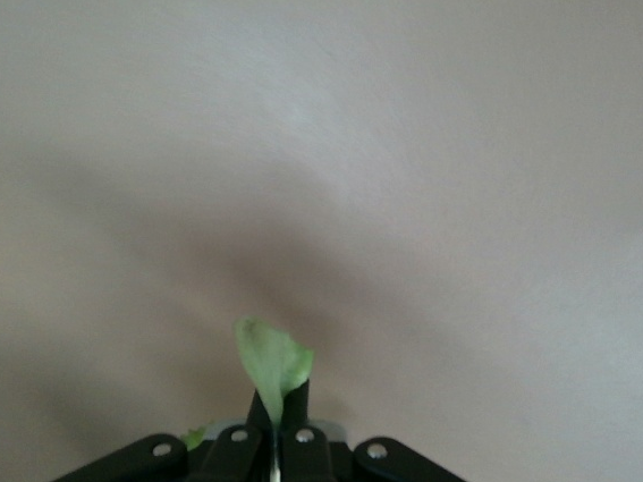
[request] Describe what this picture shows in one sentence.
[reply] A black gripper with metal screws pinches a piece of green leaf against a plain, pale background with soft shadows.
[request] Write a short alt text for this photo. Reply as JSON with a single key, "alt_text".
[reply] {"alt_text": "A black gripper holding a pale green leaf in front of a plain, light grey-beige surface"}
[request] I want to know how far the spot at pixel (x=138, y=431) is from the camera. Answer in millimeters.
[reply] Approx. 243 mm
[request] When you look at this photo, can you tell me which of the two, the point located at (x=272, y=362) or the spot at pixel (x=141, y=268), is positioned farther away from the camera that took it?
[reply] The spot at pixel (x=141, y=268)
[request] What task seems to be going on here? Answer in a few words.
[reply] Picking up a leafy green piece
